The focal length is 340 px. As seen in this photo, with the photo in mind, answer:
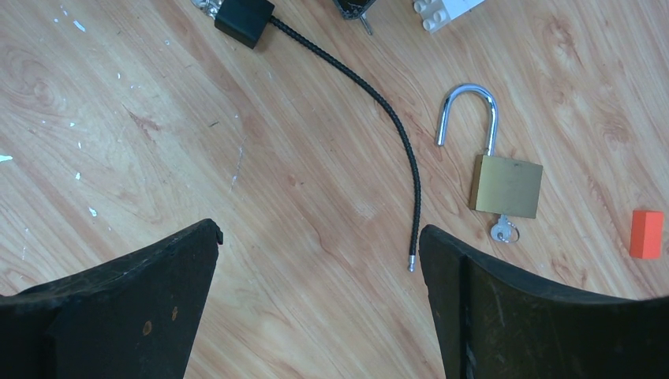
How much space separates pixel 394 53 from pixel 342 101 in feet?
0.20

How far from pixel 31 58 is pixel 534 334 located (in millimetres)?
304

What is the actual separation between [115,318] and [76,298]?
0.01 m

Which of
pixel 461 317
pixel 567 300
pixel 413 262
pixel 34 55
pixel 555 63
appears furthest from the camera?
pixel 555 63

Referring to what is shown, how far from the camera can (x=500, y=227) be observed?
31.0cm

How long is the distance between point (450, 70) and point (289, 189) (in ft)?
0.58

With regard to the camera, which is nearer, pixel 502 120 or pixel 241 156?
pixel 241 156

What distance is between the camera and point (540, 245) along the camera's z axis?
1.100 feet

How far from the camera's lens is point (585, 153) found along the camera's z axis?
0.34 m

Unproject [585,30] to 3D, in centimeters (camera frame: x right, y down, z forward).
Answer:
(25.2, -15.6, 33.2)

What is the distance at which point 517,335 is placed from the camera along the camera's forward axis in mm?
69

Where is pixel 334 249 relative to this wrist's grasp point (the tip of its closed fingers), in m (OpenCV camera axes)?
(0.009, 0.033, 0.132)

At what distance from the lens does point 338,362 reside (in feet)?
0.94

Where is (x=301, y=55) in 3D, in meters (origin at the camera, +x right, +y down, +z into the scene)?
(-0.023, -0.103, 0.264)

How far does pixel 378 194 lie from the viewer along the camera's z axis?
28.7 cm

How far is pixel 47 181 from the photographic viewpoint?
0.23m

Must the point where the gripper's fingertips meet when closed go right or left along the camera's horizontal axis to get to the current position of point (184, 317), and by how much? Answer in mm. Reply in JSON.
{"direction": "left", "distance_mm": 44}

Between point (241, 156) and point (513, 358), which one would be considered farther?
point (241, 156)

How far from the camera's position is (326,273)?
28.0cm

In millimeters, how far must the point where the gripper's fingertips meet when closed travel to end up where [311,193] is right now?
125

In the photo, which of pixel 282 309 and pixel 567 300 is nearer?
pixel 567 300

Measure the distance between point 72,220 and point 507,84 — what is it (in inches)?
14.64

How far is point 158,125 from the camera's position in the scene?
0.24 meters

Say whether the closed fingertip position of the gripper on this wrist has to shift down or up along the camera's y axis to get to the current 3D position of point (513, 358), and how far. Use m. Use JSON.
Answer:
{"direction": "down", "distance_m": 0.018}

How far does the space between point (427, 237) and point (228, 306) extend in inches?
7.44

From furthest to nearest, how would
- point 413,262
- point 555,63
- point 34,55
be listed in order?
point 555,63 > point 413,262 > point 34,55

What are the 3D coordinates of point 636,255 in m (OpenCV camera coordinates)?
(0.329, 0.073, 0.362)
